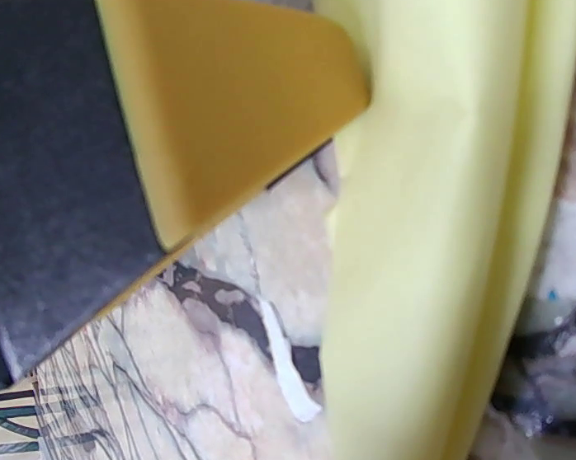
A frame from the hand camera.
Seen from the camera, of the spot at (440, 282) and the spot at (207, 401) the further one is the spot at (207, 401).
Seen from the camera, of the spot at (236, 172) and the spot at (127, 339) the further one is the spot at (127, 339).
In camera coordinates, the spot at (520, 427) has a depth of 71 millimeters.
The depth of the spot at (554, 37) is 61 millimeters.
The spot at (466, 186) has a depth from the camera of 67 millimeters.
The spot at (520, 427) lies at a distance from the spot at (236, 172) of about 53 millimeters.
